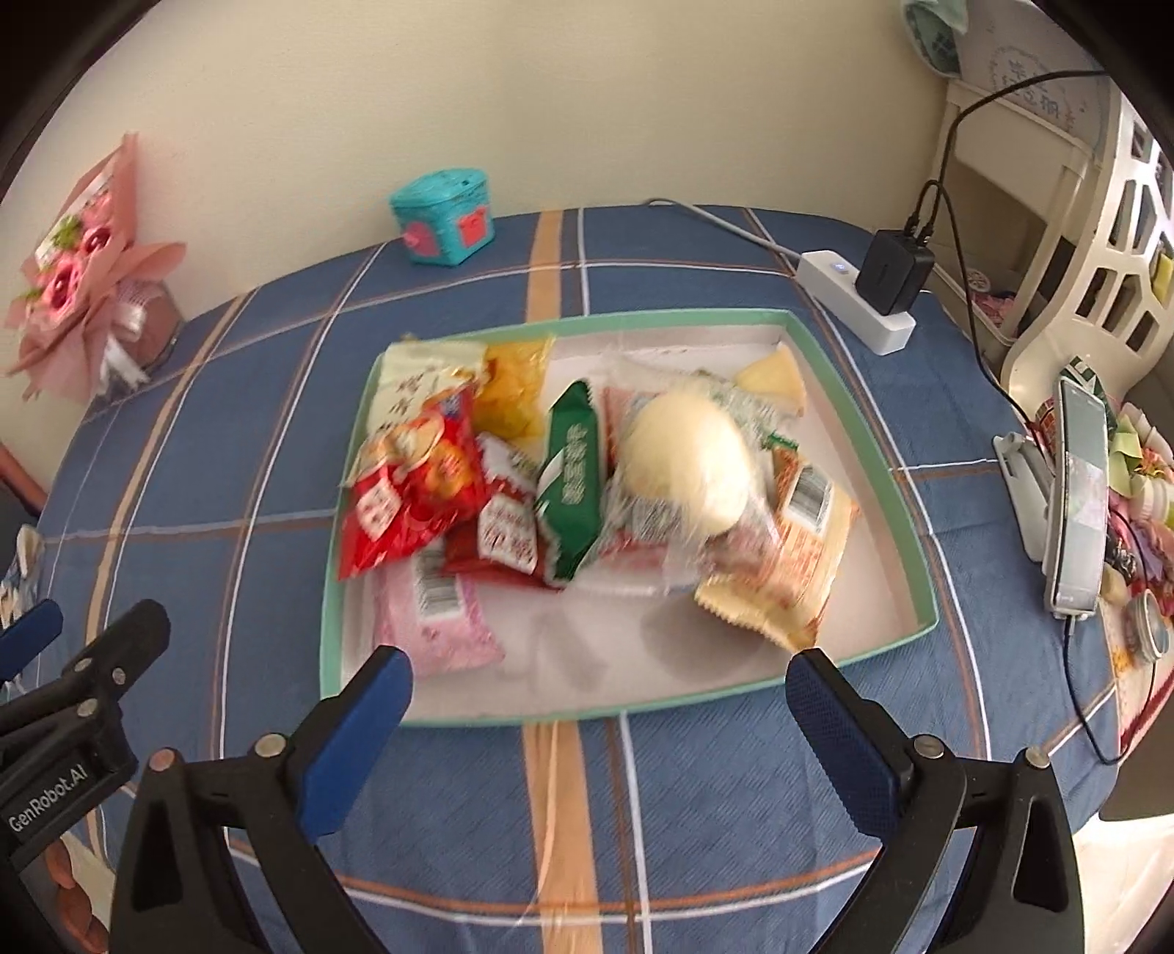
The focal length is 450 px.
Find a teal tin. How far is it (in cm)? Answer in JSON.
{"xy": [442, 210], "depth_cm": 32.2}
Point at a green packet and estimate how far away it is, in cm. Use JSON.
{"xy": [569, 481], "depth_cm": 19.5}
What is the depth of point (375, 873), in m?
0.146
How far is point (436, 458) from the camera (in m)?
0.161
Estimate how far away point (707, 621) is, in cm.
20.5
